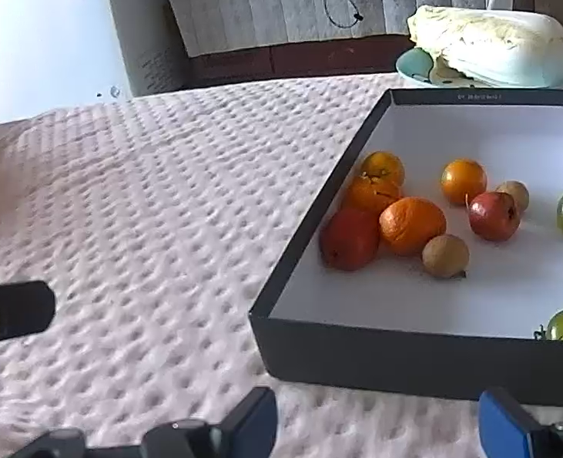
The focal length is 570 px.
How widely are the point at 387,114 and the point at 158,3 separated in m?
1.895

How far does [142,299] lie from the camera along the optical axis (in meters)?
0.366

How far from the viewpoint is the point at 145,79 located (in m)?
2.053

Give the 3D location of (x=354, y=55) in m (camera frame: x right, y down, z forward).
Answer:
(0.238, -0.599, 1.896)

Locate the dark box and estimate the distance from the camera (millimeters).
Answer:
(447, 361), 231 millimeters

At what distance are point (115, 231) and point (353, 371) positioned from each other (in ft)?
0.882

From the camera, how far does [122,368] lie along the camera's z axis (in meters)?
0.314

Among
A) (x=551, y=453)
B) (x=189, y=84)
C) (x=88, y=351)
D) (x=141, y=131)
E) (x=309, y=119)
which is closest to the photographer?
(x=551, y=453)

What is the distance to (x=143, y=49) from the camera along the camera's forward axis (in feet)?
6.660

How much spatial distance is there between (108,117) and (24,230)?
0.268 metres

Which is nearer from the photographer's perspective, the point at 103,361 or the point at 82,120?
the point at 103,361

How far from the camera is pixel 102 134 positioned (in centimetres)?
66.5

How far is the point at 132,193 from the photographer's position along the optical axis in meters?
0.507

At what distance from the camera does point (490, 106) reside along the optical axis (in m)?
0.460

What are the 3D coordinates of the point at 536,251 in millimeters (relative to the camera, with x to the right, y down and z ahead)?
(153, 13, 320)

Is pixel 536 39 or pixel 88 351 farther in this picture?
pixel 536 39

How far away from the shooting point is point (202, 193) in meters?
0.479

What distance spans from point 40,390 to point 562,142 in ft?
1.413
